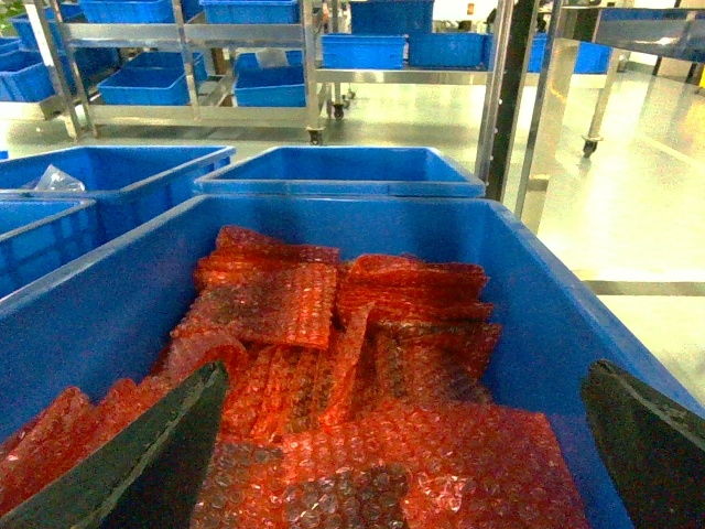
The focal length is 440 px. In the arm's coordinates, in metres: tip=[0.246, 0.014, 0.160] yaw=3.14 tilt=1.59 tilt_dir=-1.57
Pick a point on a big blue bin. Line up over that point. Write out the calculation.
Big blue bin: at (94, 302)
Where the gripper would land: below the picture
Error right in the picture ~ -0.197 m
Error up in the picture ~ 0.180 m
Picture right, in the arm's axes = (cos(yaw), sin(yaw)) = (cos(3.14), sin(3.14)) = (-1.000, 0.002)
Picture up, in the arm's axes = (-sin(yaw), cos(yaw)) = (-0.002, -1.000)
Move = error right * picture right + error up * picture up = -0.197 * (-1.000, 0.002) + 0.180 * (-0.002, -1.000) = (0.197, -0.180) m
Goal = tip + move = (0.246, 0.014) + (0.197, -0.180) = (0.443, -0.166) m
Length of the move = sqrt(0.197**2 + (-0.180)**2) = 0.267 m
Lined up before the move (within 0.02 m)? 0.267 >= 0.02, so no
